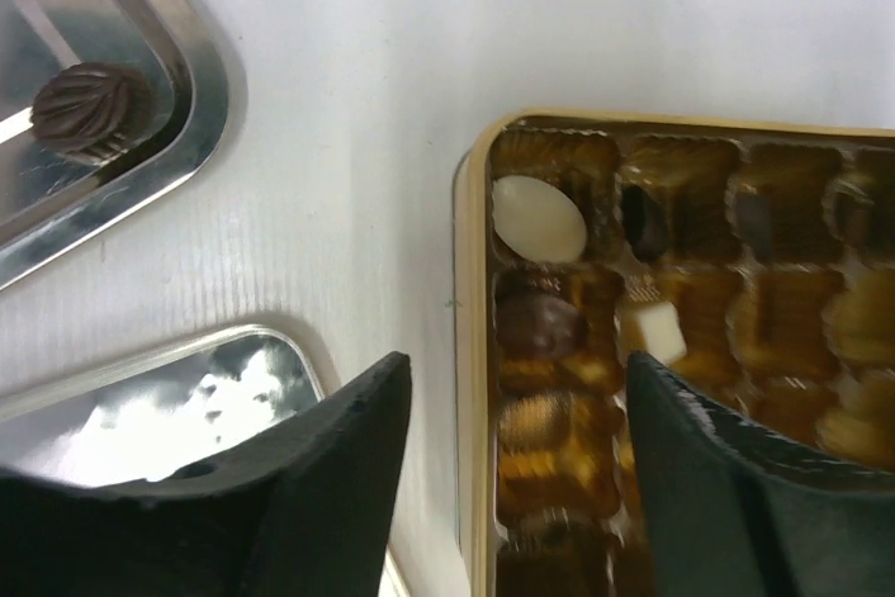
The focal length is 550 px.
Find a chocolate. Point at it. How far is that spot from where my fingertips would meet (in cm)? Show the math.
Where the fingertips would meet: at (517, 363), depth ~ 14.9 cm
Chocolate: at (91, 109), depth ~ 16.8 cm
Ahead = object depth - fingertip depth = 16.8 - 14.9 = 1.9 cm
Right of the fingertips ~ -13.2 cm
Down from the fingertips ~ -7.6 cm
Distance = sqrt(ahead**2 + right**2 + down**2) = sqrt(1.9**2 + (-13.2)**2 + (-7.6)**2) = 15.3 cm
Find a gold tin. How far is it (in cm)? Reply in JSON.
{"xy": [813, 298], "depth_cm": 20.2}
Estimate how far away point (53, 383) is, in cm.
18.5
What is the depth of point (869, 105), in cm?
25.1
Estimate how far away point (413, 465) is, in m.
0.218
